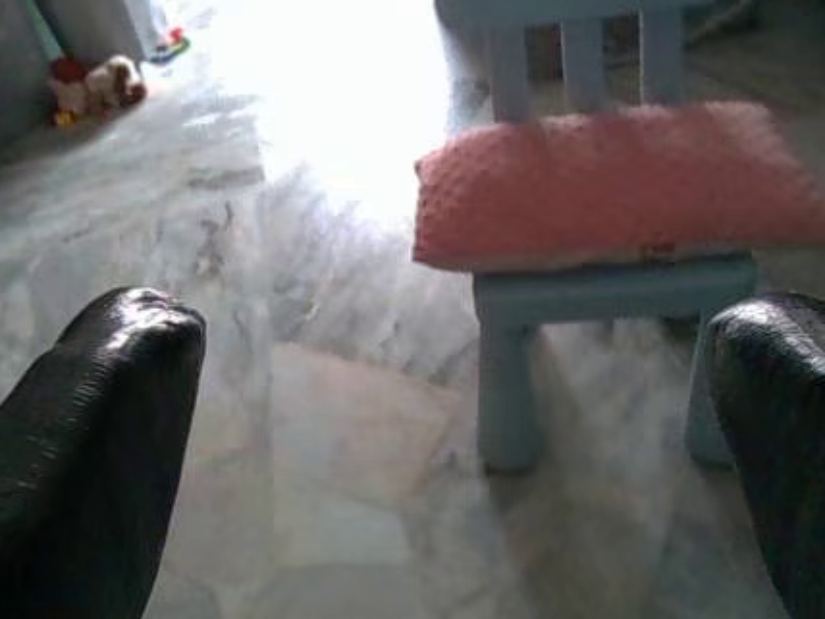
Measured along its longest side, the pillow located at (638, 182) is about 15 inches.
